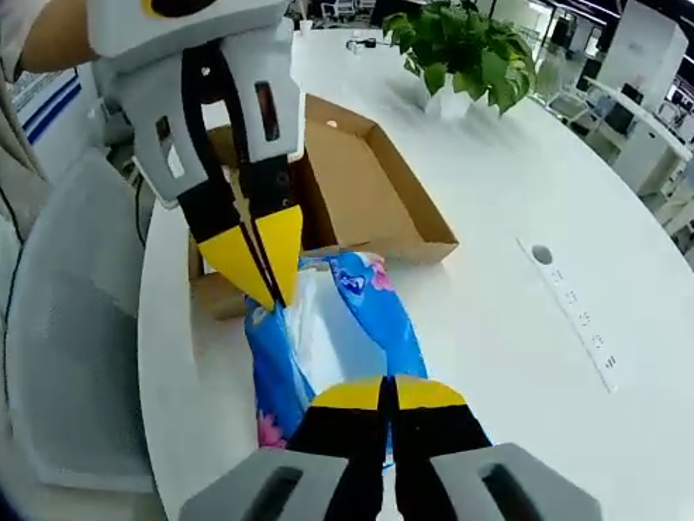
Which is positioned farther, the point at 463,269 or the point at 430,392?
the point at 463,269

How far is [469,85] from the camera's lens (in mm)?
502

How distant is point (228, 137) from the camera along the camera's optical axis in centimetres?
43.1

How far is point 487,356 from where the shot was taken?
30.7 cm

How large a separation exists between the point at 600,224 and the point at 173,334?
77.3 centimetres

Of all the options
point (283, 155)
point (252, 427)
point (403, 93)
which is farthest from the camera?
point (403, 93)

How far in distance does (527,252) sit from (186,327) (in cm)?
49.1

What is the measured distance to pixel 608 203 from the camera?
1.642 feet

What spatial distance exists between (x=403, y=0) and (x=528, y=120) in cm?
245.7

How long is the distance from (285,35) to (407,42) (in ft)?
1.924

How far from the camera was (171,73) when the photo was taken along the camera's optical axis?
0.087 m

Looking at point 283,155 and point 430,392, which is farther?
point 283,155

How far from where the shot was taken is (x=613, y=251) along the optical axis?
1.348 ft

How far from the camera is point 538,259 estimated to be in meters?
0.393

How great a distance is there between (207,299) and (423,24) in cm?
60.7

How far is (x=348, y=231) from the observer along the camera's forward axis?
30.7cm

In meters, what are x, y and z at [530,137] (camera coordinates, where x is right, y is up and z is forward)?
(0.489, 0.336, 0.643)

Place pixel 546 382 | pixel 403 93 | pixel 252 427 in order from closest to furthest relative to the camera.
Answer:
pixel 252 427 → pixel 546 382 → pixel 403 93

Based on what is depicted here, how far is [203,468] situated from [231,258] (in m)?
0.261

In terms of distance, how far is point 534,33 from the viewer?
3.585 metres

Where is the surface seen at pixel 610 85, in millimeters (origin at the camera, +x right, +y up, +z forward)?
(4159, 2856, 2704)

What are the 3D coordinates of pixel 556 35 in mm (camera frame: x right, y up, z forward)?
(3750, 4231, 3264)

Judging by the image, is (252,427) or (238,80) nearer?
(238,80)
